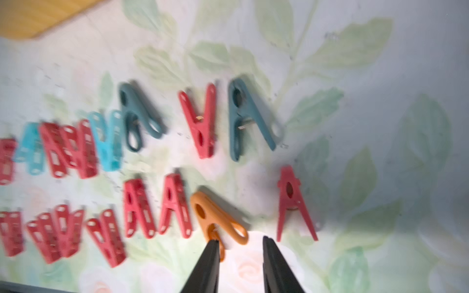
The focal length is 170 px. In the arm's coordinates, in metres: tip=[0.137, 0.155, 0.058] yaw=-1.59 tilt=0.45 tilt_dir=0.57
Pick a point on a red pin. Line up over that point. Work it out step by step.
Red pin: at (292, 200)
Going straight down, the gripper lands at: (251, 209)
Error right in the picture ≈ 0.032 m
Error up in the picture ≈ 0.014 m
Picture right, in the arm's axes = (cos(yaw), sin(yaw)) = (cos(-1.59), sin(-1.59)) = (-0.019, -1.000)
Picture up, in the arm's axes = (-sin(yaw), cos(yaw)) = (1.000, -0.019)
Move = error right × picture right + error up × picture up = 0.032 × (-0.019, -1.000) + 0.014 × (1.000, -0.019) = (0.013, -0.032) m
Goal = tip + move = (0.137, 0.155) + (0.013, -0.032) = (0.150, 0.123) m
Length of the move = √(0.013² + (-0.032)²) = 0.035 m
Already lined up (within 0.02 m)? 0.035 ≥ 0.02, so no
